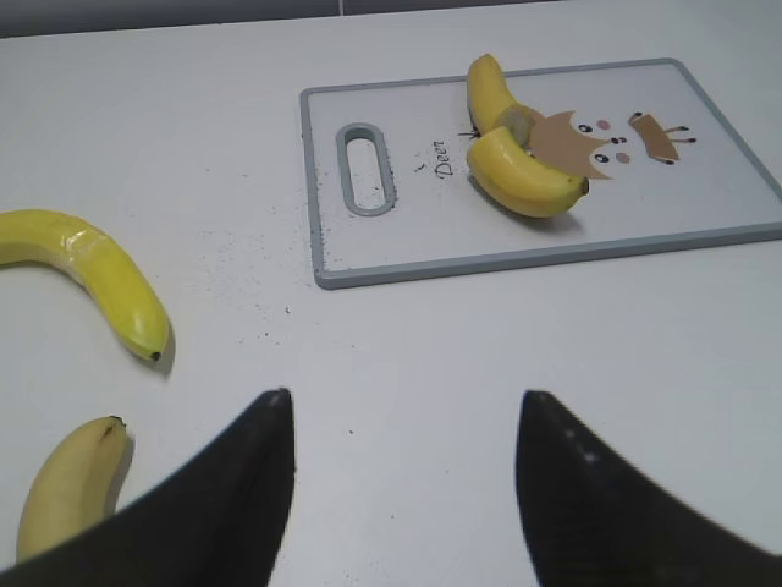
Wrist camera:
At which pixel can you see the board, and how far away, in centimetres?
(368,245), 43 centimeters

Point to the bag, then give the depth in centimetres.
I can't tell, because I don't see any bag.

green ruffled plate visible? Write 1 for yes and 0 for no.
0

